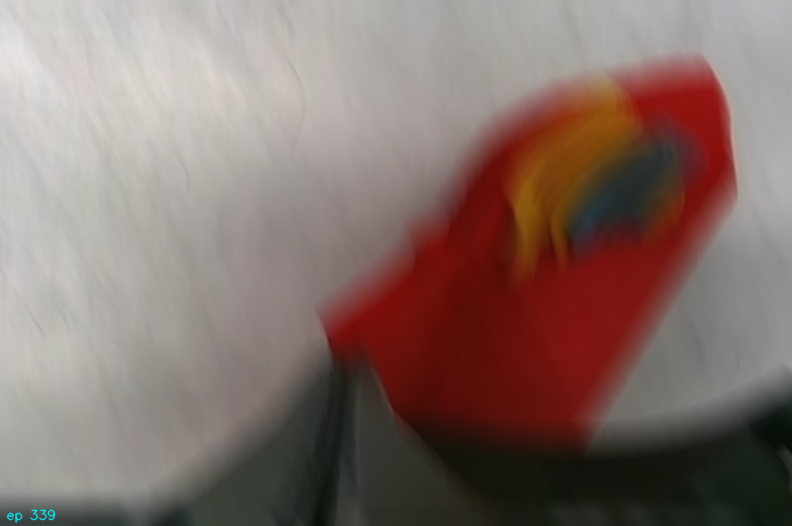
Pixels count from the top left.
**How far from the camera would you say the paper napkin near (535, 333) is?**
~23.0 cm

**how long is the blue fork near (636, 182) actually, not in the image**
~4.9 cm

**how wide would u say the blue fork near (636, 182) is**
~1.9 cm

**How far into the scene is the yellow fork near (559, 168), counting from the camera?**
~23.2 cm

